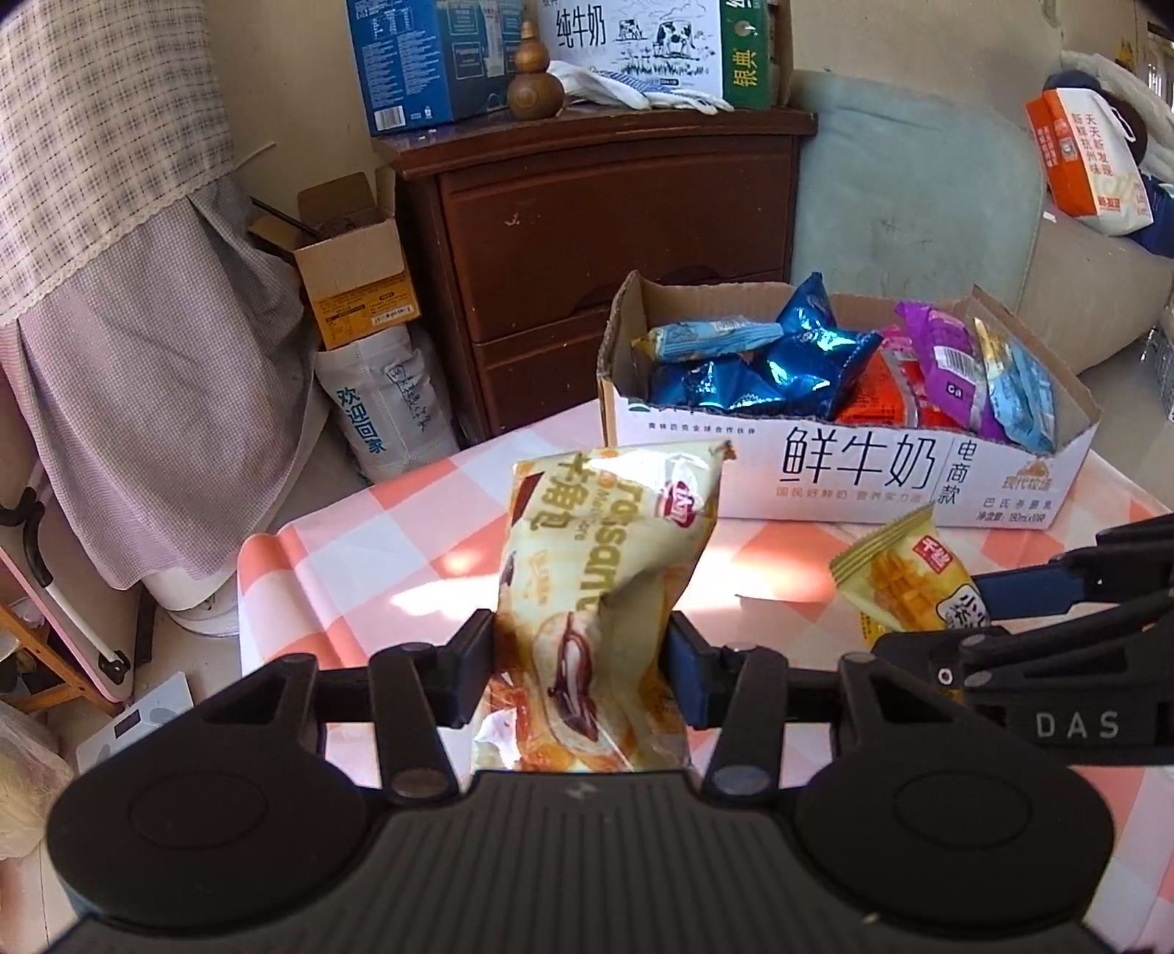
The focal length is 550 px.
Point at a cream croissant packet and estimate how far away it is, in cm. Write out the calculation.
Position in the image: (610, 558)
Edges: (498, 590), (670, 612)
Size in the image = sqrt((670 - 498)^2 + (612 - 590)^2) = 173 px
True size: about 4.4 cm
Depth = focal length * true size / size in the image = 550 * 4.4 / 173 = 14.0 cm
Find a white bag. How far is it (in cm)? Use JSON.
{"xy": [389, 412], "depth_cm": 69.3}
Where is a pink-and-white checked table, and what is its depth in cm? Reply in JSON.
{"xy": [412, 544], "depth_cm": 30.1}
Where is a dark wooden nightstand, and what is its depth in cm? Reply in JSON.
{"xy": [602, 221], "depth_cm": 51.8}
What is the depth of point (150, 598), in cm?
66.7
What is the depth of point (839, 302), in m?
0.375
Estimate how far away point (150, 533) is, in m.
0.451
